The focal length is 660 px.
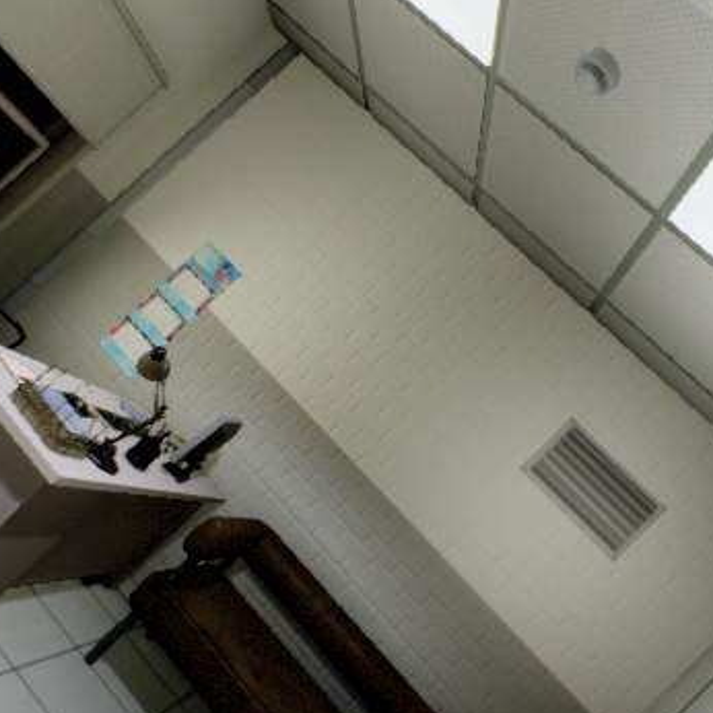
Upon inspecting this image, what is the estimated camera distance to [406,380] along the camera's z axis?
414 cm

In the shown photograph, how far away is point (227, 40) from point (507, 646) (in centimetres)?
430

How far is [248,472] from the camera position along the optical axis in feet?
13.4

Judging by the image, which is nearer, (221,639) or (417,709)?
(221,639)

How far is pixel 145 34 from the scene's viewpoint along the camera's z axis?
4.17 m

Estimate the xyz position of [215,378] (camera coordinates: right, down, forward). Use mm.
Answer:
(-913, 158, 4277)

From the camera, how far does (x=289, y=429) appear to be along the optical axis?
4134 mm

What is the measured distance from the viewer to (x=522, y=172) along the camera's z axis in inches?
139

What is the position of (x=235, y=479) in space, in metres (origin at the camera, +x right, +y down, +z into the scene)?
(-0.76, 0.78, 4.09)

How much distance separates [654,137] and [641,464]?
80.2 inches

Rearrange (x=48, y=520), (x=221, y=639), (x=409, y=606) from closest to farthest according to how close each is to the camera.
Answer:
(x=48, y=520)
(x=221, y=639)
(x=409, y=606)

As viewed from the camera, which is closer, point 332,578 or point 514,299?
point 332,578

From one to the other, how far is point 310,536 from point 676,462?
2.23 meters

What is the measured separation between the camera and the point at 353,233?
4.43 m

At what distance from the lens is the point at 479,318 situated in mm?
4185

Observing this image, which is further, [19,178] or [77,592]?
[19,178]

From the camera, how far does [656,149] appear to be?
2592 millimetres

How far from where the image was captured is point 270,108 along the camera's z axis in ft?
15.5

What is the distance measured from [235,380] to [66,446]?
1893 millimetres

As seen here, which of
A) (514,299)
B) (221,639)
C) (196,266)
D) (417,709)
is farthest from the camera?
(196,266)

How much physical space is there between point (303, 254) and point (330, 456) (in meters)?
1.35

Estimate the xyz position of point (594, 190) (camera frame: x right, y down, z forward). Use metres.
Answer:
(1.10, -0.75, 3.12)

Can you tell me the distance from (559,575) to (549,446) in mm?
761
